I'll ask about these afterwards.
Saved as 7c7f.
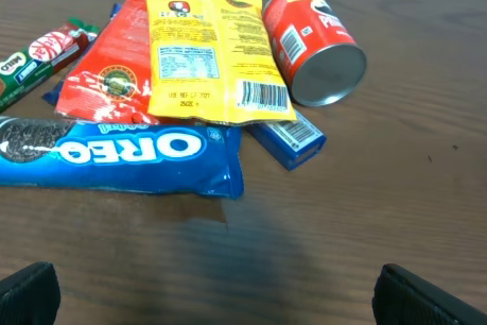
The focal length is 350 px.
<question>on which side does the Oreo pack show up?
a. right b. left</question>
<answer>b</answer>
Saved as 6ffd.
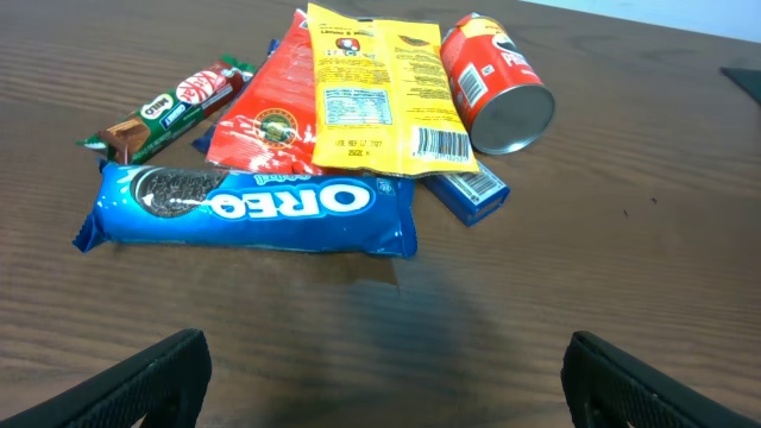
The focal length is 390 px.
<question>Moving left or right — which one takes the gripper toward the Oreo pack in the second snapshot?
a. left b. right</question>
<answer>a</answer>
